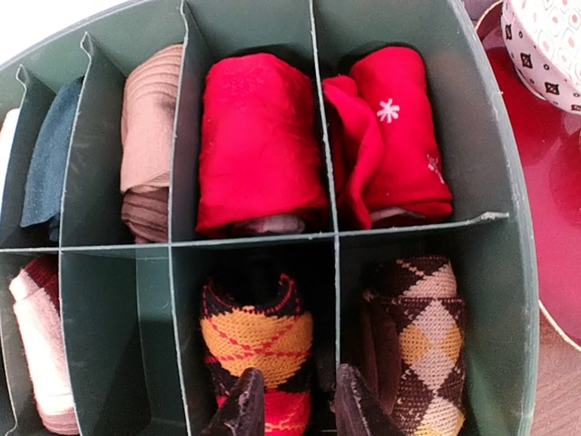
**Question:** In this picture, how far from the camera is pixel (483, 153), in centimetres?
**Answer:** The camera is 9.9 centimetres from pixel (483, 153).

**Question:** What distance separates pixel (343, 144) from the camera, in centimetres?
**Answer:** The camera is 12.8 centimetres from pixel (343, 144).

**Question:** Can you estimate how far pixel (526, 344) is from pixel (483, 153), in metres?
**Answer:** It comes to 0.070 metres.

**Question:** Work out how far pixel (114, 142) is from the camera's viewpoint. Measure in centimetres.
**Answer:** It's about 15.1 centimetres away.

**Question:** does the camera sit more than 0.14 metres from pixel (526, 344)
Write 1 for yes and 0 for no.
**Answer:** 0

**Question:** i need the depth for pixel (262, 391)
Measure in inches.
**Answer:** The depth is 3.5 inches.

